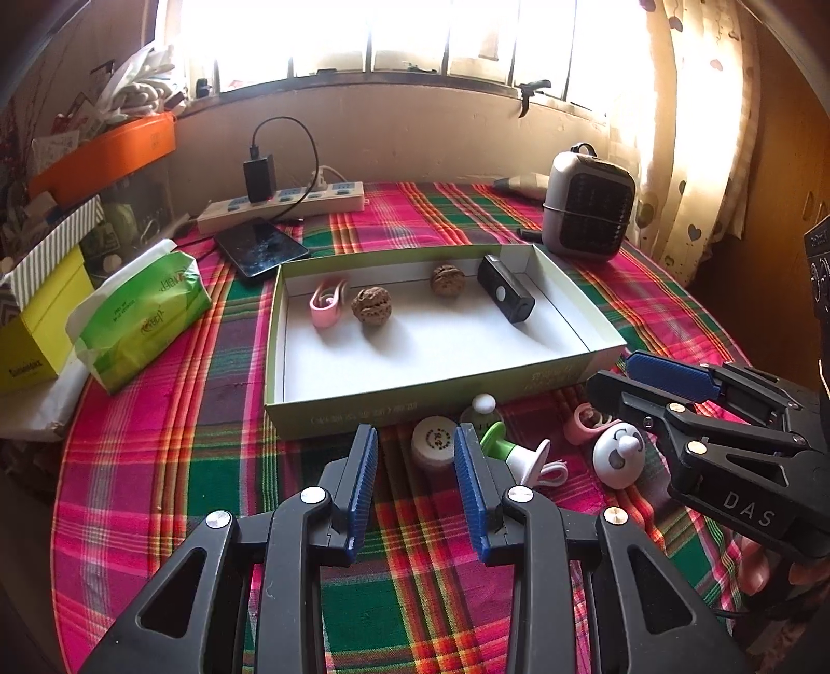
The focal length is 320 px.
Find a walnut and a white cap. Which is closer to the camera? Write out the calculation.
Walnut: at (373, 303), depth ≈ 22.6 cm
White cap: at (433, 443), depth ≈ 15.9 cm
Depths: 15.9 < 22.6
Closer to the camera: white cap
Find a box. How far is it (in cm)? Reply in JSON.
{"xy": [439, 352], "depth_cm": 22.9}
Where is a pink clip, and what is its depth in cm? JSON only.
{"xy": [327, 300], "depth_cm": 23.7}
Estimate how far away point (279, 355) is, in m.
0.20
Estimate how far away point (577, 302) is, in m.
0.25
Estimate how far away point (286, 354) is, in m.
0.22
